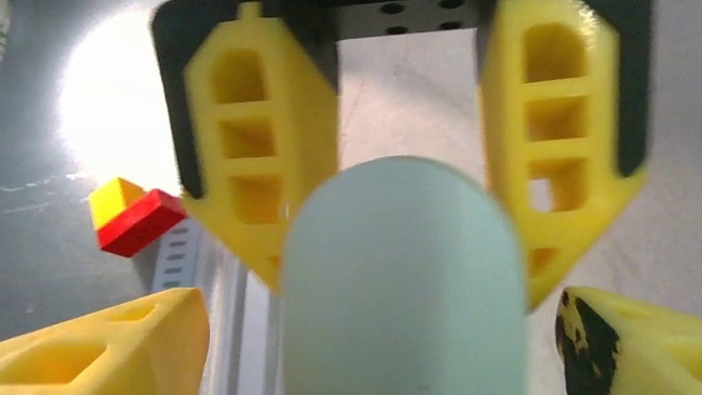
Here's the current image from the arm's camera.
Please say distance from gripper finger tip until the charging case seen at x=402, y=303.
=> 1.0 in
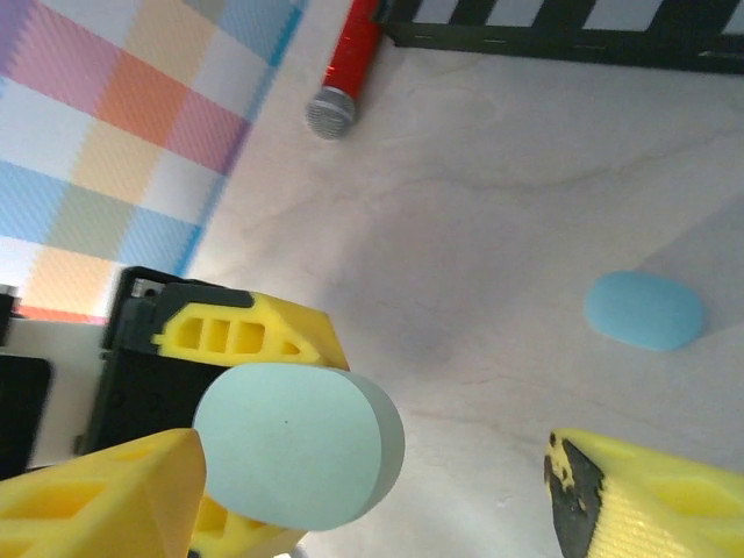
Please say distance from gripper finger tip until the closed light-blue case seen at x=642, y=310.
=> 8.8 in
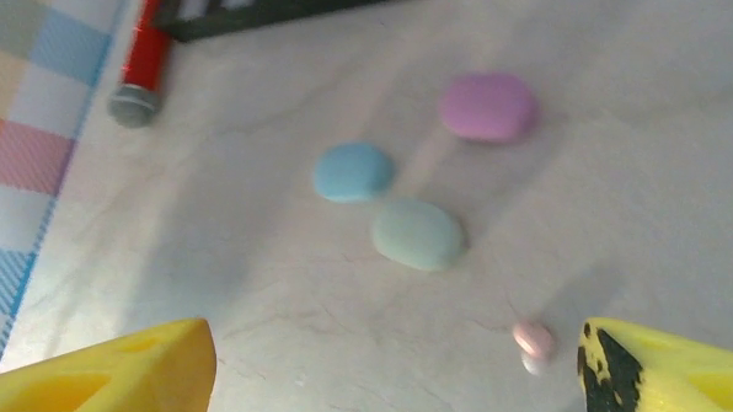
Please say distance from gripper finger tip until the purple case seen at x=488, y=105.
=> 8.8 in
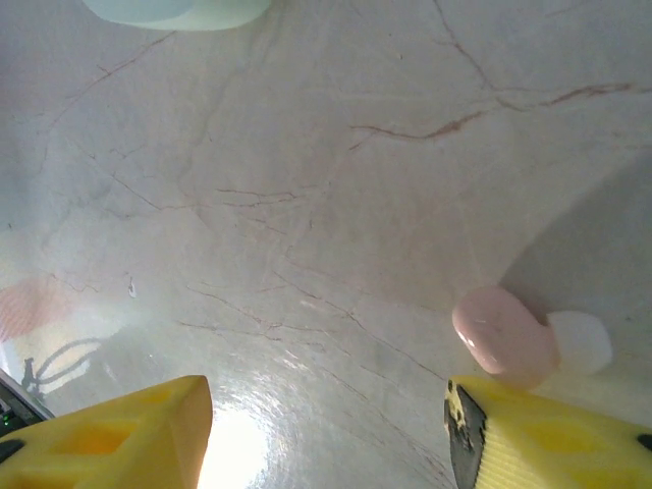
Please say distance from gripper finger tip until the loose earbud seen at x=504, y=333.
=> 1.6 in
